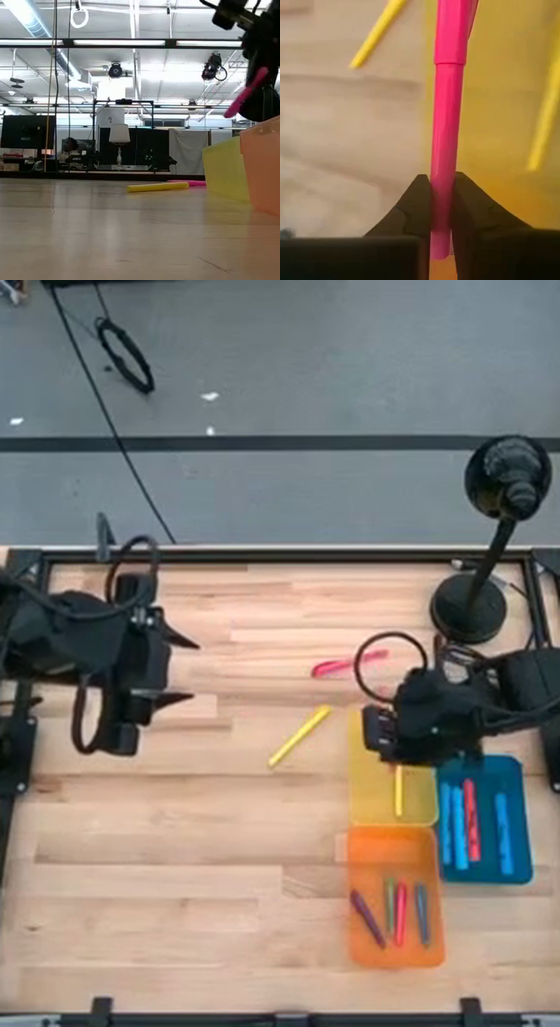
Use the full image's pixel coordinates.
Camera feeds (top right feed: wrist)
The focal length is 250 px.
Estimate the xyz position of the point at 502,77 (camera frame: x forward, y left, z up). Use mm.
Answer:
(218, -70, 53)

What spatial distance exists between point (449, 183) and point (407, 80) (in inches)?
7.35

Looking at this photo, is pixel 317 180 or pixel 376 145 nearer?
pixel 376 145

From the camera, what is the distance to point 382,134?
0.30 meters

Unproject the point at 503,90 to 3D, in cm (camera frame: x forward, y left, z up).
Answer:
(22.1, -7.2, 4.3)

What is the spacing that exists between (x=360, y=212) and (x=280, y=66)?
0.778ft

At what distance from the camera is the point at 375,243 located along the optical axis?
34 mm

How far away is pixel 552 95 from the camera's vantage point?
0.658 ft

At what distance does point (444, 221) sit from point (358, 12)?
0.24 metres

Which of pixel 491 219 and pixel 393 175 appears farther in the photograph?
pixel 393 175

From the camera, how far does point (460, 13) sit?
0.08 metres

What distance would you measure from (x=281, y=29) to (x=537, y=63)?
30.6 centimetres

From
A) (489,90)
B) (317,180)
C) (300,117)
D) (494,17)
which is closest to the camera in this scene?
(494,17)

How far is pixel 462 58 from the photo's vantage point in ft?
0.28

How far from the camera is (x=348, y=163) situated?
34.6cm

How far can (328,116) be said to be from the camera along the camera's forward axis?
33.3 cm

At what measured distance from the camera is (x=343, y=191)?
0.37 m
